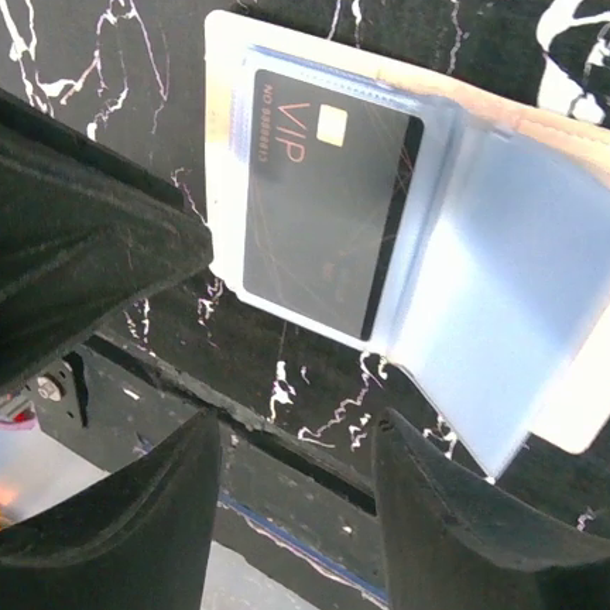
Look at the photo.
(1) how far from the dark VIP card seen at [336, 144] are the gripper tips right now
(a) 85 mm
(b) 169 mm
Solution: (a)
